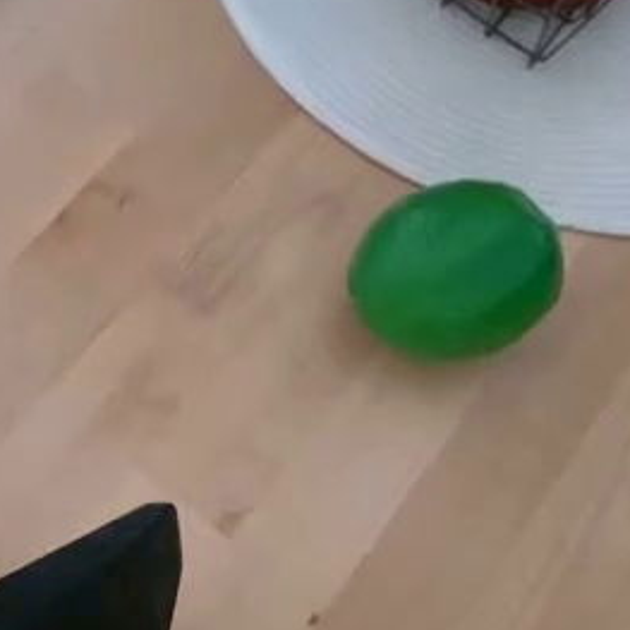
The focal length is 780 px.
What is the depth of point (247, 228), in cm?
33.4
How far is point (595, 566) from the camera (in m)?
0.319
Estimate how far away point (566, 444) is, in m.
0.330
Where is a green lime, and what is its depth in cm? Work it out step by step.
Position in the image: (456, 274)
Opposite edges: (387, 340), (527, 200)
Apparent size = sqrt((527 - 387)^2 + (340 - 200)^2) = 198 px
True size ≈ 7.6 cm
Distance from the camera = focal length * true size / apparent size = 780 * 7.6 / 198 = 29.9 cm
